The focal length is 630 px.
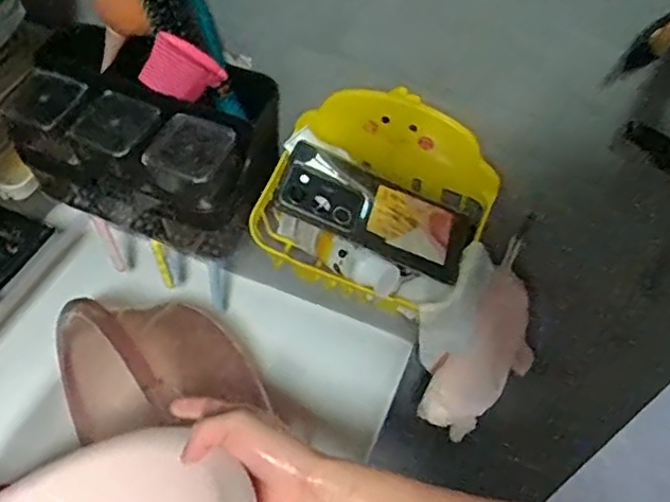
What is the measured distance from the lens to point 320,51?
0.536m

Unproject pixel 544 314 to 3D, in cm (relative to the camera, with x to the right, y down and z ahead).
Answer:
(21.5, 6.5, 65.6)

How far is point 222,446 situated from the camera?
16.66 inches

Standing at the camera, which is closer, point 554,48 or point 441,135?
point 554,48

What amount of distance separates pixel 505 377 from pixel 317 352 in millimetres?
218

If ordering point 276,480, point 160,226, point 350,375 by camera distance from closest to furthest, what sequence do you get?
point 276,480 < point 160,226 < point 350,375

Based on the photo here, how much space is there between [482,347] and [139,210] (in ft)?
1.272

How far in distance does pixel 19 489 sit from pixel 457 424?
45.7 centimetres

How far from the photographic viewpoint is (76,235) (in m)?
0.808

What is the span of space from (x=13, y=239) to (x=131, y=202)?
0.201 meters

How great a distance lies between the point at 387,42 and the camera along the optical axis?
0.502 m

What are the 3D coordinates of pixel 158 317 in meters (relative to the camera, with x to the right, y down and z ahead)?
(-0.191, 0.072, 0.680)

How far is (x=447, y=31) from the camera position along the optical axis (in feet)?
1.647

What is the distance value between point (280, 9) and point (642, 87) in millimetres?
278

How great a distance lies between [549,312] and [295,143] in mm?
317

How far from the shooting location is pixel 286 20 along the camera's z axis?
519 millimetres

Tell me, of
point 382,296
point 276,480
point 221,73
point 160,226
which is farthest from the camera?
point 160,226

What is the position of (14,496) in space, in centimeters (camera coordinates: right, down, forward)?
(-27.6, 21.2, 53.8)

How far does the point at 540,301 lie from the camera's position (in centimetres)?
64.5

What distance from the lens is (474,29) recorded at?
486 mm

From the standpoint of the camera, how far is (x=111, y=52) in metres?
0.555

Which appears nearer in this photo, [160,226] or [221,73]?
[221,73]
